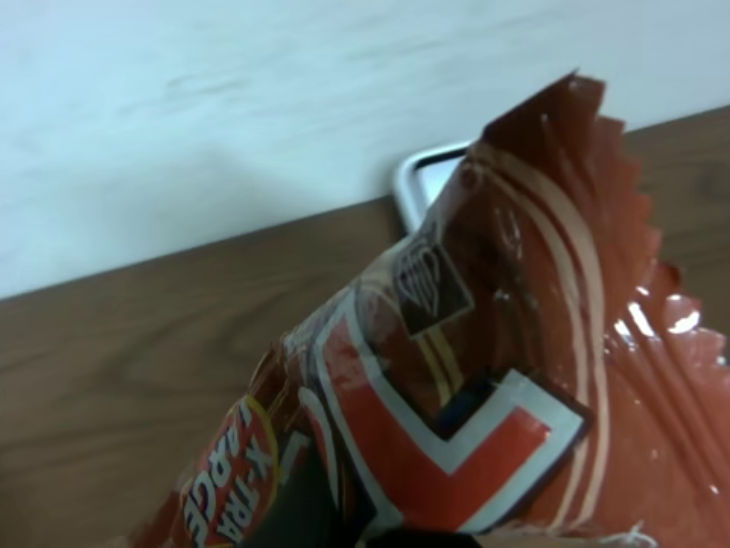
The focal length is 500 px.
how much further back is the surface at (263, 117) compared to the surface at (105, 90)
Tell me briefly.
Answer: The surface at (263, 117) sits 2.1 inches further back.
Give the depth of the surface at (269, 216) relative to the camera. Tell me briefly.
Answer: 17.0 inches or so.
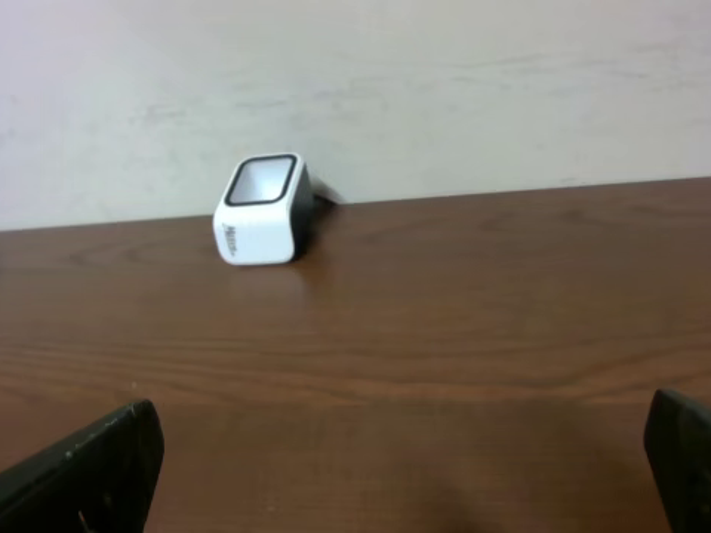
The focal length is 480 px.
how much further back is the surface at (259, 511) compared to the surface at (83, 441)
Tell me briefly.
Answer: The surface at (259, 511) sits 7.9 inches further back.
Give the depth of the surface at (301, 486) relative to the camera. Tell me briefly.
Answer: 11.3 inches or so.
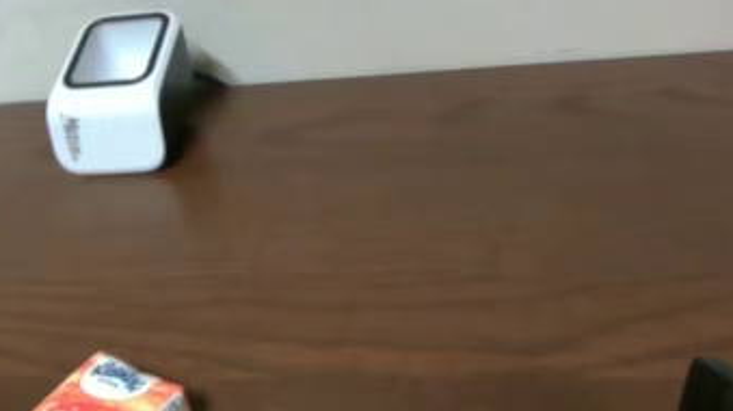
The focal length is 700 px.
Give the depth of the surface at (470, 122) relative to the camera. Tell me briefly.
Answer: 20.8 inches or so.
